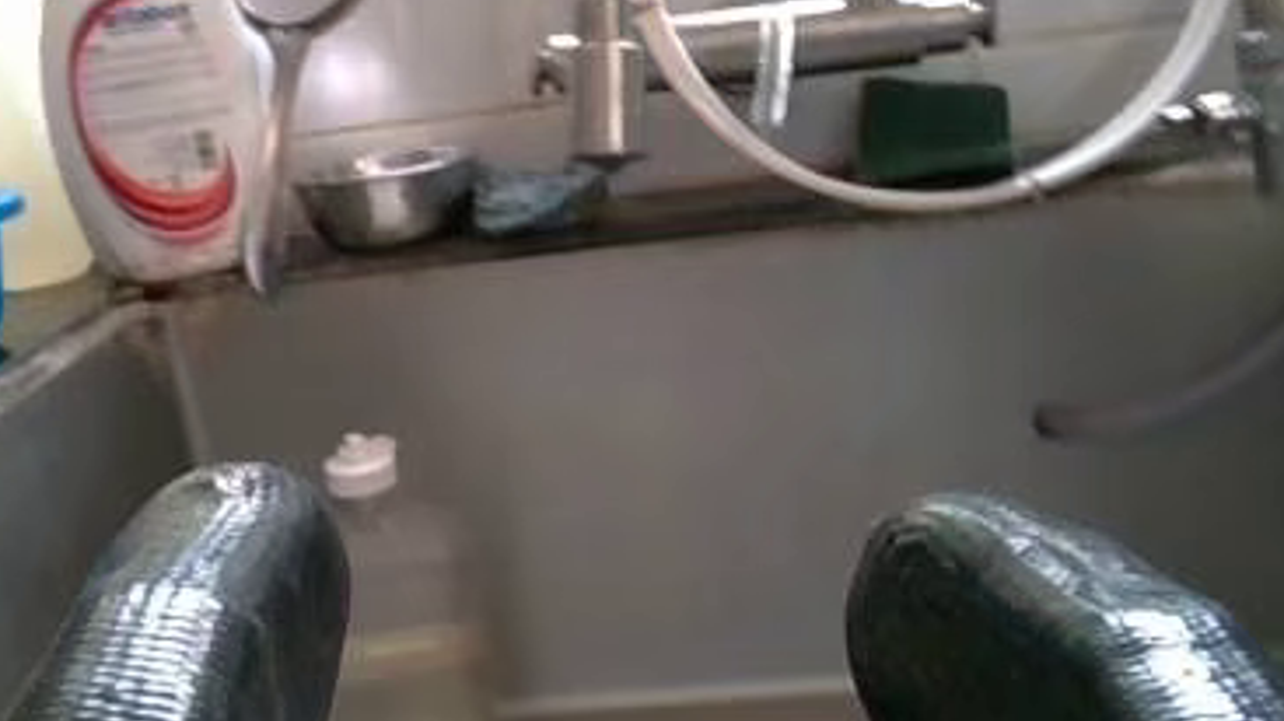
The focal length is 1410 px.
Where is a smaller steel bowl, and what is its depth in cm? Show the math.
Position in the image: (386, 201)
Opposite edges: (311, 215), (469, 184)
Size in pixels = sqrt((469 - 311)^2 + (215 - 184)^2) = 161 px
True size ≈ 7.0 cm
Distance from the camera = focal length * true size / size in pixels = 1410 * 7.0 / 161 = 61.3 cm
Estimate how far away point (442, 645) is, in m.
0.589
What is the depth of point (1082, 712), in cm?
7.1
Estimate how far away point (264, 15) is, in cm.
61.6
